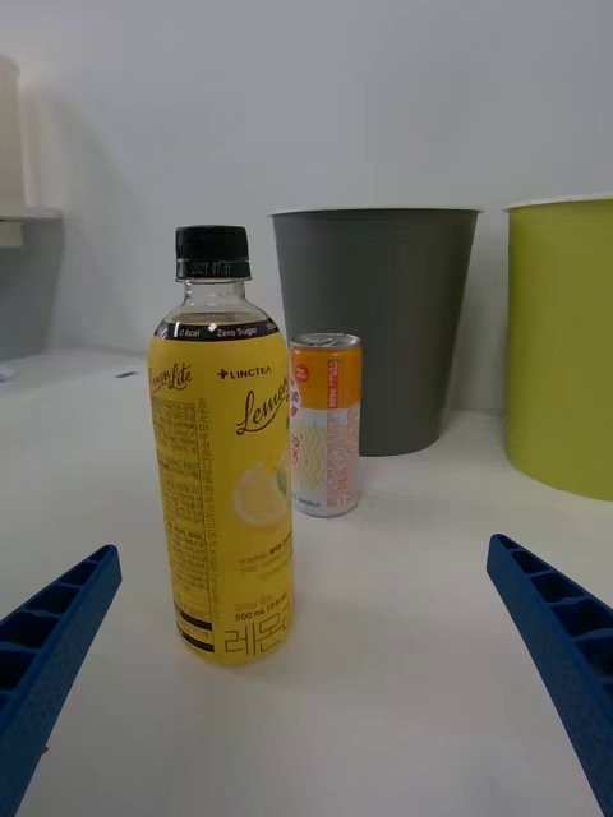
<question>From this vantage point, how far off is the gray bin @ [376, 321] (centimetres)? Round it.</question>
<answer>Close to 44 centimetres.</answer>
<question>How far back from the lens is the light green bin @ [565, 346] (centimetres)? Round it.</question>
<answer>Roughly 39 centimetres.</answer>
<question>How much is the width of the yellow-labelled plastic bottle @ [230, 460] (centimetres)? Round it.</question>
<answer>Around 6 centimetres across.</answer>
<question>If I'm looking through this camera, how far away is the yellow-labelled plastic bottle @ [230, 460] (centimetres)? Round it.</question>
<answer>Estimated at 21 centimetres.</answer>
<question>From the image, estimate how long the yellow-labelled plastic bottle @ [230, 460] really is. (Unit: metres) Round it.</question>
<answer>That's around 0.21 metres.</answer>
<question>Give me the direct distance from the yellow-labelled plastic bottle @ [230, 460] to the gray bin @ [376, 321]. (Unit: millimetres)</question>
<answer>268 millimetres</answer>
